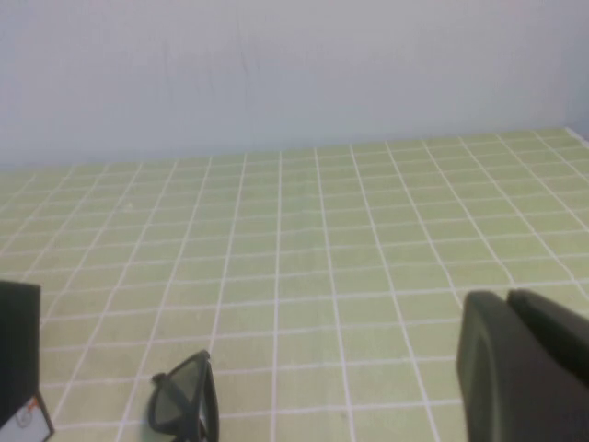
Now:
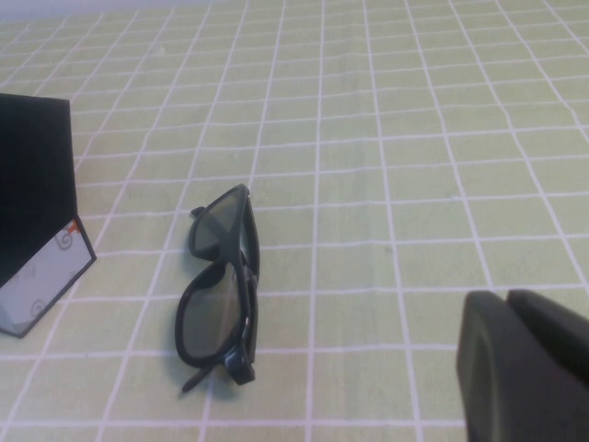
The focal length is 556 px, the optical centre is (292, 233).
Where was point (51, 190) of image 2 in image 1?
[15, 368]
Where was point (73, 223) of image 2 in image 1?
[33, 399]
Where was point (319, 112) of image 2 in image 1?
[277, 269]
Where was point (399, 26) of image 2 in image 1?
[349, 184]
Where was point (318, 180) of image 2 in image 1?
[277, 340]
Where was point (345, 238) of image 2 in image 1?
[303, 404]
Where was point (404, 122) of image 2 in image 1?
[356, 279]
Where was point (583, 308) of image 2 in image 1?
out of view
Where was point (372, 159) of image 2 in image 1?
[327, 318]
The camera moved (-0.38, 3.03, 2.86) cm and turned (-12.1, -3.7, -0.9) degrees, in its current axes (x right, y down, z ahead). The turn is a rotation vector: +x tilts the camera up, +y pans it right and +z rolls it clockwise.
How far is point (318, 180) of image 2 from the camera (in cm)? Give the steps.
Same point in image 1: (277, 340)
Lens distortion: small
Without the rotation = (277, 340) rotated by (12.1, 3.7, 0.9) degrees = (312, 221)
Parallax in y = 221 - 180 = 41 px
Pixels from centre = 221 - 233 = -12 px
Depth = (focal length * move down - pixels from centre * move ahead) / parallax = (556 * 3.03 - (-12) * 2.86) / 41 = (1684.68 - (-34.32)) / 41 = 1719 / 41 = 41.9 cm
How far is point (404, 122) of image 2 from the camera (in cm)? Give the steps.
Same point in image 1: (356, 279)
Lens distortion: small
Without the rotation = (356, 279) rotated by (12.1, 3.7, 0.9) degrees = (393, 162)
Parallax in y = 162 - 122 = 40 px
Pixels from centre = 162 - 233 = -71 px
Depth = (focal length * move down - pixels from centre * move ahead) / parallax = (556 * 3.03 - (-71) * 2.86) / 40 = (1684.68 - (-203.06)) / 40 = 1887.74 / 40 = 47.2 cm
